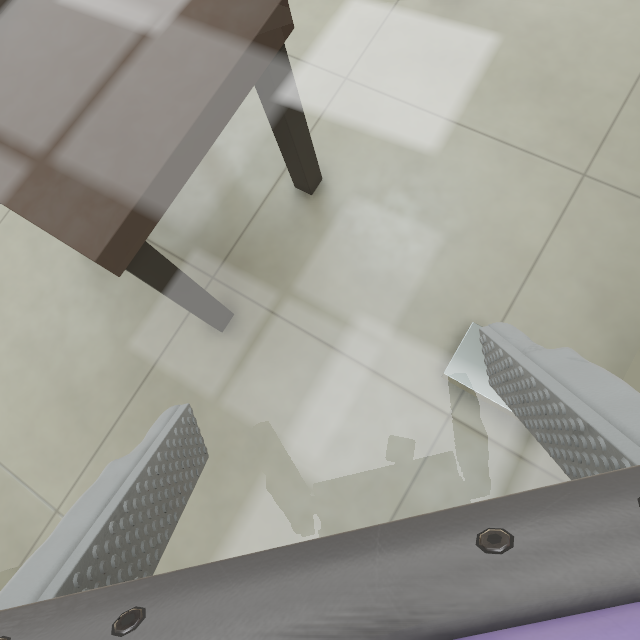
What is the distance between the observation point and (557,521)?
0.062 metres

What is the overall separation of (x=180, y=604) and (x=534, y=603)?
4.6 cm

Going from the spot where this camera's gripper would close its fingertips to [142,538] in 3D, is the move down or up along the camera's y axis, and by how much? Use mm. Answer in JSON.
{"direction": "down", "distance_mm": 30}

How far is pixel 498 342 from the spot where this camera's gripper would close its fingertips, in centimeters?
6.1

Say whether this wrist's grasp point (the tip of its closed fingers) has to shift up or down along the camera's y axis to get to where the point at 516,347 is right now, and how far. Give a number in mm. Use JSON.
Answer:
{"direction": "up", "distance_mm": 20}

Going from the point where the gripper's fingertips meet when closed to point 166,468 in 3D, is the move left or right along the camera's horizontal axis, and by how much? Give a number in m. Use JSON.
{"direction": "left", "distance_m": 0.055}

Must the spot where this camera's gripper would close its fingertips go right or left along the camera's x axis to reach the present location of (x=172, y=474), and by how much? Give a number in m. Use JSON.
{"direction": "left", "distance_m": 0.055}

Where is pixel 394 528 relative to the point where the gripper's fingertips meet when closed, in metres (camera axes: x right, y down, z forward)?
(0.004, 0.002, -0.114)

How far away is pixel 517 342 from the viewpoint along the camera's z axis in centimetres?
15.1

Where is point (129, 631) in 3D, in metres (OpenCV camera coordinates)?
(-0.025, 0.041, 0.064)

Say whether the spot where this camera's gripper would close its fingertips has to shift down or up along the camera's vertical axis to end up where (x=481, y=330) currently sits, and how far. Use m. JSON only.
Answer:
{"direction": "up", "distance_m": 0.024}

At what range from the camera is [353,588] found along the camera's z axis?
0.200 ft

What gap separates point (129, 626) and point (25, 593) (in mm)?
47

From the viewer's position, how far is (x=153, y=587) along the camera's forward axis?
72 mm

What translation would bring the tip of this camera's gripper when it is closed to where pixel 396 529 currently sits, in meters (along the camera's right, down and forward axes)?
(0.004, 0.002, -0.114)

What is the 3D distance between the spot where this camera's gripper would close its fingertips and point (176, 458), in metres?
0.062

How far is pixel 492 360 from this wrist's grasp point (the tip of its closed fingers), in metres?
0.057

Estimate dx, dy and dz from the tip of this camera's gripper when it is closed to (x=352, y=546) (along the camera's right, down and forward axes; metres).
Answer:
(-0.002, 0.004, -0.115)

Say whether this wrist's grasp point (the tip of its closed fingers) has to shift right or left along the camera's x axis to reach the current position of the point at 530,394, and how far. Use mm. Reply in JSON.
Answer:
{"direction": "right", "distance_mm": 51}

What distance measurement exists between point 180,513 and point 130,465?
0.025 meters
